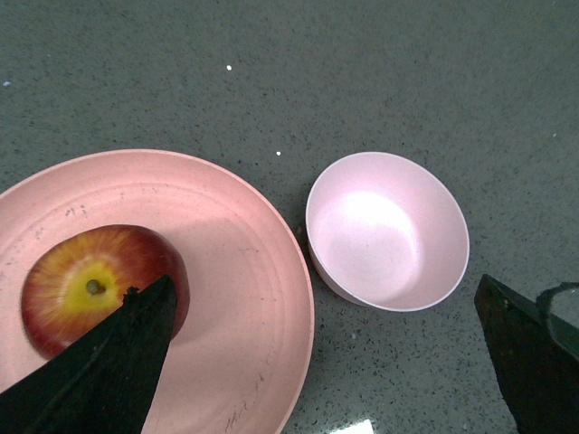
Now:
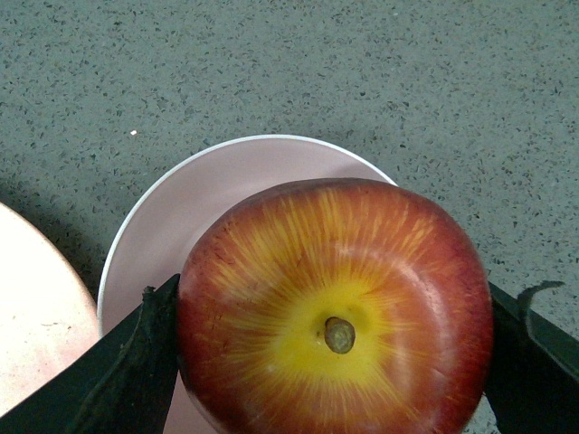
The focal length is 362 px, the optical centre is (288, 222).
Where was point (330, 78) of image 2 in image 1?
[386, 134]
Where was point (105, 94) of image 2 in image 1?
[261, 131]
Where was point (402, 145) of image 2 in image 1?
hidden
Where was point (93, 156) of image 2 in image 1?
[256, 163]
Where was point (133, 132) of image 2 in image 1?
[278, 152]
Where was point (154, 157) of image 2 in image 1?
[291, 167]
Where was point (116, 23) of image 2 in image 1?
[264, 94]
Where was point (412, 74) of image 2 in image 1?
[432, 136]
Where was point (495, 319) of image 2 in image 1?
on the gripper
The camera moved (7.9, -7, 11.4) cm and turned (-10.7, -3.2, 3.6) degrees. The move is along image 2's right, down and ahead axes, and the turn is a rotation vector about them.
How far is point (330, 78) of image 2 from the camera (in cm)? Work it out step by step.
Match in image 1: (386, 134)
Lens distortion: small
Without the rotation = (386, 134) rotated by (10.7, 3.2, -3.6) degrees = (407, 48)
Disparity in x = 407 - 330 = 77 px
Pixels from centre = 407 - 288 = 119 px
Depth = (focal length * move right - pixels from centre * move ahead) / disparity = (362 * 7.9 - 119 * 11.4) / 77 = (2859.8 - 1356.6) / 77 = 1503.2 / 77 = 19.5 cm
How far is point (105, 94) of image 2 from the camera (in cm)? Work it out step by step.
Match in image 1: (261, 131)
Lens distortion: small
Without the rotation = (261, 131) rotated by (10.7, 3.2, -3.6) degrees = (272, 57)
Disparity in x = 272 - 105 = 167 px
Pixels from centre = 272 - 288 = -16 px
Depth = (focal length * move right - pixels from centre * move ahead) / disparity = (362 * 7.9 - (-16) * 11.4) / 167 = (2859.8 - (-182.4)) / 167 = 3042.2 / 167 = 18.2 cm
